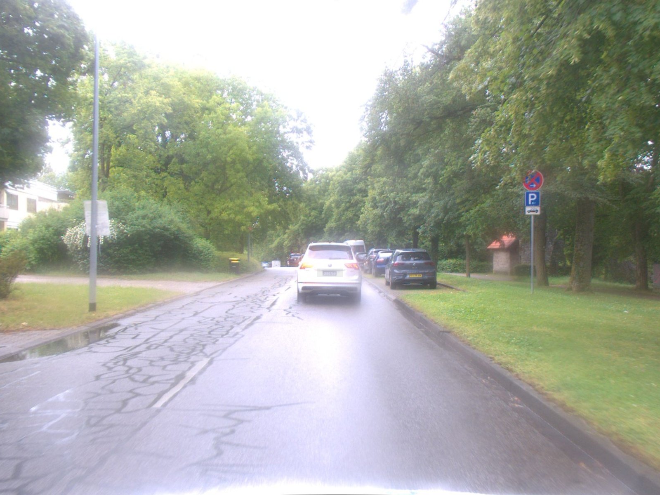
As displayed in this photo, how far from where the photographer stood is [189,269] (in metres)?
38.2

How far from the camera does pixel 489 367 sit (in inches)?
329

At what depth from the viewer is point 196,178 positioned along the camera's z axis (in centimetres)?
4861

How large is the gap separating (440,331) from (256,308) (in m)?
6.45

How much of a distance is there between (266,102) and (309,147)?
7.35 metres

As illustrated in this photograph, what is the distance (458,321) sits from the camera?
12.1m

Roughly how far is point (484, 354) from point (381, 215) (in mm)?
43829

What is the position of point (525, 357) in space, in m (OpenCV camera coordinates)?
(2.41, 1.29, 8.19)

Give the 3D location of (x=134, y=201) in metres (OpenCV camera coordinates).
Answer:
(-9.64, -2.15, 32.89)

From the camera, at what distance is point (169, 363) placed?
29.4 ft

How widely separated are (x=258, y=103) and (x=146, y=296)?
28.6m

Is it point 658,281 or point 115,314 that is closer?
point 115,314

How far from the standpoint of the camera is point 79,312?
15860 mm

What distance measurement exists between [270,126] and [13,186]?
29.0 m

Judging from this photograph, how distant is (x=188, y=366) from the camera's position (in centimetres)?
868

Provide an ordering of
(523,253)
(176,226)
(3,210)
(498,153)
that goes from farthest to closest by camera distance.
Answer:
1. (523,253)
2. (3,210)
3. (176,226)
4. (498,153)

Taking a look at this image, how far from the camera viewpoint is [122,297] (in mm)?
20257

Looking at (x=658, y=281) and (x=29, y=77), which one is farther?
(x=658, y=281)

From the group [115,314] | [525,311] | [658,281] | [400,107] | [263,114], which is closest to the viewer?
[525,311]

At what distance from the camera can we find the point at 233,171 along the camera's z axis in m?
43.4

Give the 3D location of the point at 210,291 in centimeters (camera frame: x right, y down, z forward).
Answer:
(-459, 162, 2565)

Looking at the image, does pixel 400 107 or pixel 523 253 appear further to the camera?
pixel 523 253

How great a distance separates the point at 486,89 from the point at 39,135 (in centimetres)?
1138
